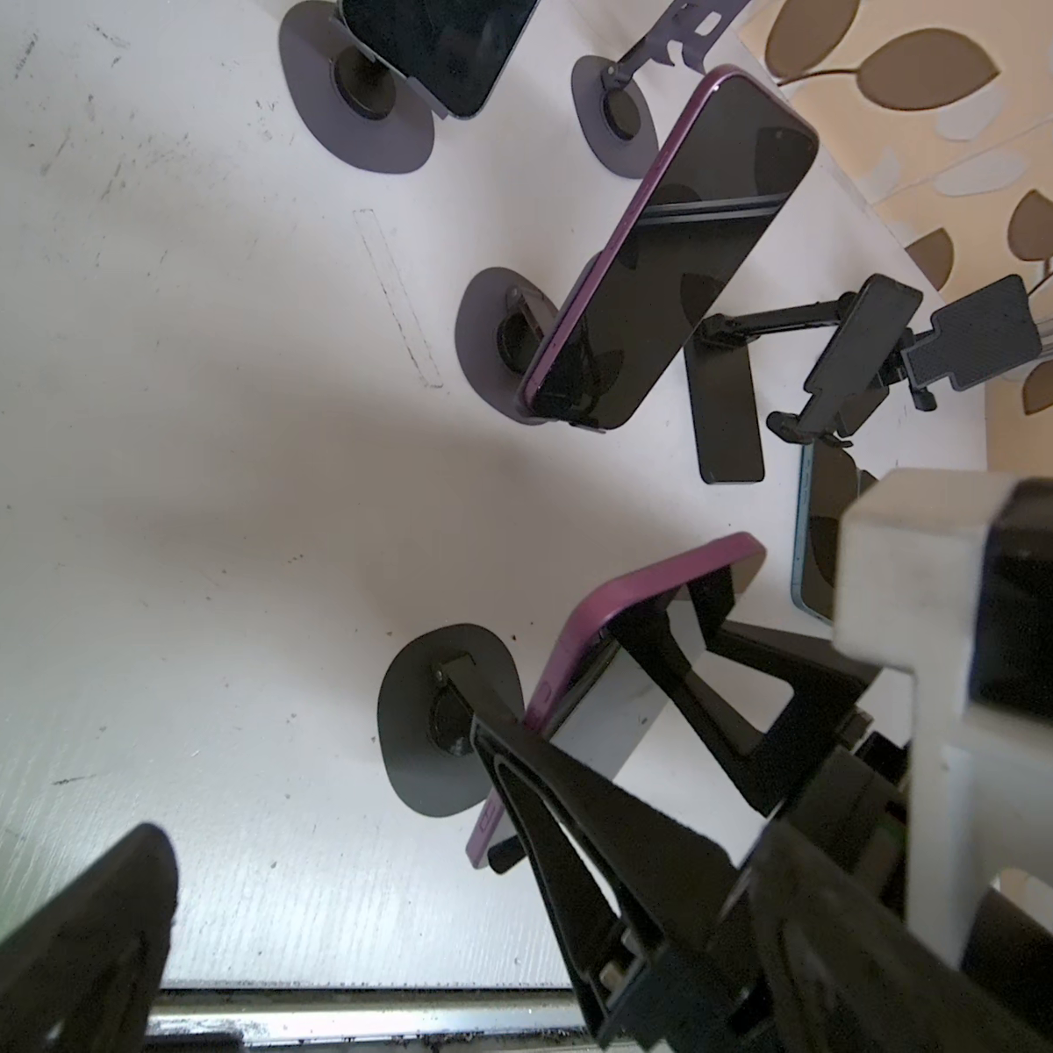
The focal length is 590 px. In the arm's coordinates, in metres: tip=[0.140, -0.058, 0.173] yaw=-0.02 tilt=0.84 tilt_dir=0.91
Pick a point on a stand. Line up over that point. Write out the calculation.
Stand: pixel (486, 355)
Where the gripper would land: (220, 731)
Offset right in the picture: about 0.126 m
Offset up in the picture: about 0.177 m
Picture right, in the arm's axes = (cos(yaw), sin(yaw)) = (cos(-0.02), sin(-0.02)) = (1.000, -0.020)
Picture up, in the arm's axes = (-sin(yaw), cos(yaw)) = (0.020, 1.000)
Move = offset right * picture right + offset up * picture up = 0.126 * (1.000, -0.020) + 0.177 * (0.020, 1.000) = (0.130, 0.174) m
Target = tip + move = (0.140, -0.058) + (0.130, 0.174) = (0.270, 0.116) m
Distance to move = sqrt(0.130^2 + 0.174^2) = 0.217 m
Lined up already (within 0.02 m)? 0.217 >= 0.02, so no
